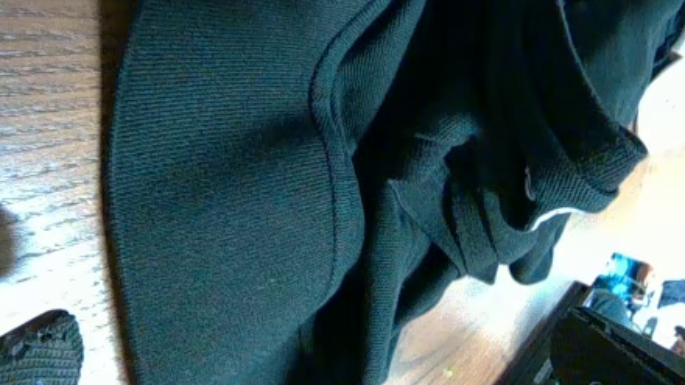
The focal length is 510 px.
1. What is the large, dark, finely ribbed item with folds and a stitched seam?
A piece of dark fabric
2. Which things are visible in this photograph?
A crumpled dark cloth, a wood-grained surface, a textured dark gripper tip and some blurred items in the background are visible.
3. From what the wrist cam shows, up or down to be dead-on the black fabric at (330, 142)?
The gripper, to aim squarely at the black fabric at (330, 142), must move in the image up.
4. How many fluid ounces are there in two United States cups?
There are 16 United States fluid ounces in two United States cups.
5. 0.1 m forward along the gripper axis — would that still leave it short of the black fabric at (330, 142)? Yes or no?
no
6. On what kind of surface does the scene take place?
The scene takes place on a light brown surface with a wood grain.
